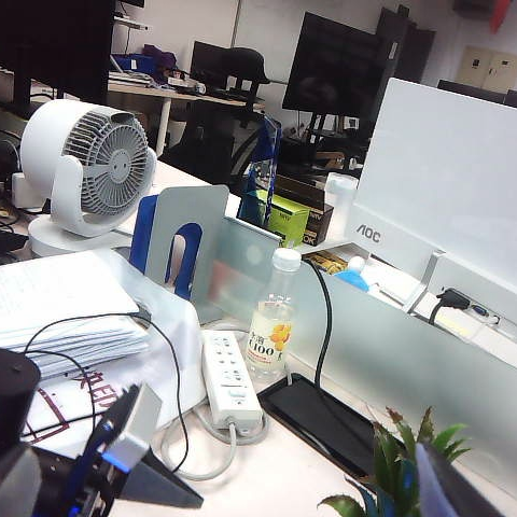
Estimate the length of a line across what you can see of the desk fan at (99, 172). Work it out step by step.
Actual span ≈ 23.3 cm
Endpoints: (27, 180), (154, 167)
Span in the image = √((154 − 27)² + (180 − 167)²) = 128 px
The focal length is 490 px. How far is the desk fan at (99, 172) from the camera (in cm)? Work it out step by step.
Depth = focal length × actual span / span in the image = 490 × 23.3 / 128 = 89.2 cm
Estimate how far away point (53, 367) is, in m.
0.596
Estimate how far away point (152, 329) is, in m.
0.714
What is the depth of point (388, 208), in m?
0.918
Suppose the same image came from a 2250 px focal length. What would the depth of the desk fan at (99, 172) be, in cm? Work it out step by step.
Depth = focal length × actual span / span in the image = 2250 × 23.3 / 128 = 409.6 cm
